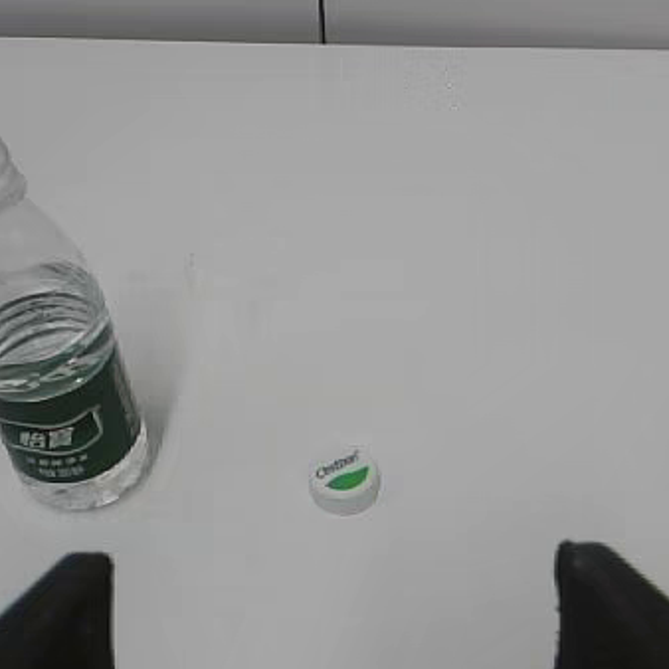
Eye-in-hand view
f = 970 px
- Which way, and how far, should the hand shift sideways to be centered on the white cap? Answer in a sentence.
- The TCP must translate sideways to align with the white cap, by 1 cm to the right.
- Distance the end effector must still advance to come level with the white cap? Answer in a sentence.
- Measured along the approach axis, the fingertips are short of the white cap by 28 cm.
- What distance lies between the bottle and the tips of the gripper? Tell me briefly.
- Straight-line range from the fingertips to the bottle: 27 cm.
